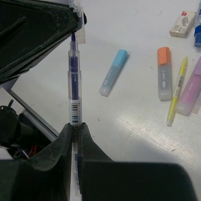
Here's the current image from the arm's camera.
Operator: how wide is the orange marker at [163, 72], more than 1 cm?
Robot: Yes.
Operator: How far into the scene is the yellow pen at [176, 91], counting from the camera? A rough figure will do. Use a full sentence.
Robot: The camera is separated from the yellow pen at [176, 91] by 34 cm.
